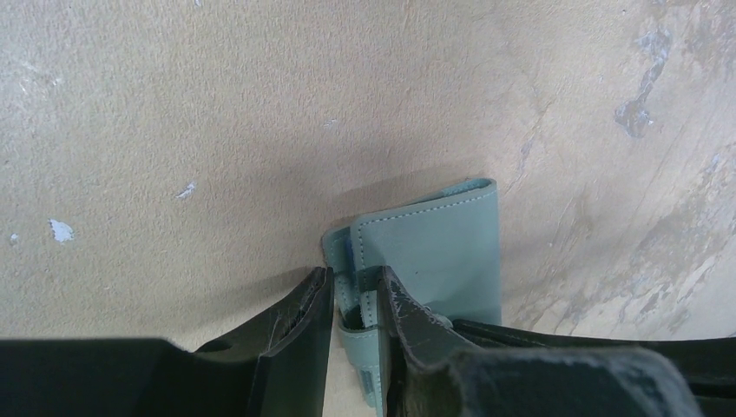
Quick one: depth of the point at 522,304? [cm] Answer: About 22.2 cm from the camera.
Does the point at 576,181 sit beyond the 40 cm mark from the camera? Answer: No
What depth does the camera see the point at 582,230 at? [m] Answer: 0.224 m or so.
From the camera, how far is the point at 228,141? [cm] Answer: Maybe 12.4 cm.
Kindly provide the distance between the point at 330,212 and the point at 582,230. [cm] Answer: Around 16.3 cm, point to point.
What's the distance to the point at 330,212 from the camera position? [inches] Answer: The camera is 5.8 in from the point at 330,212.
